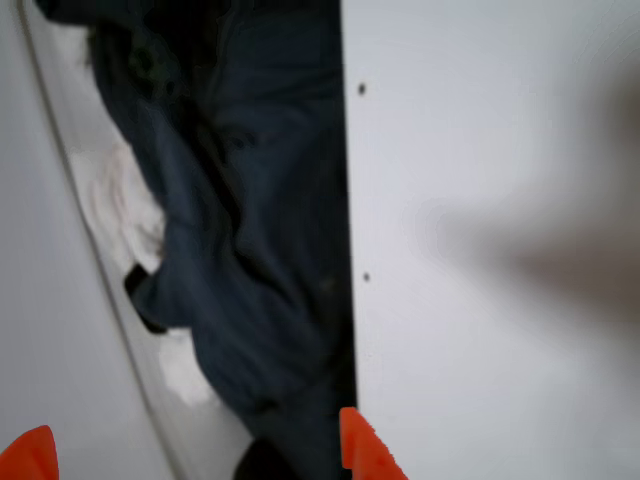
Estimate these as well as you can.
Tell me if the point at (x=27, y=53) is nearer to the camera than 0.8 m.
No.
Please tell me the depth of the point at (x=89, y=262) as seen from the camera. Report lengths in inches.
46.1 in.
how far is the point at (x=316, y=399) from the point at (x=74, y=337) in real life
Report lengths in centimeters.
93.3 cm.
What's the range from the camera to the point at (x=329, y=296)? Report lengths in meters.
0.460 m.
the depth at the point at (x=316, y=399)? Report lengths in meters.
0.652 m.
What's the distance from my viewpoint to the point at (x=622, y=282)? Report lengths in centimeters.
17.2 cm.
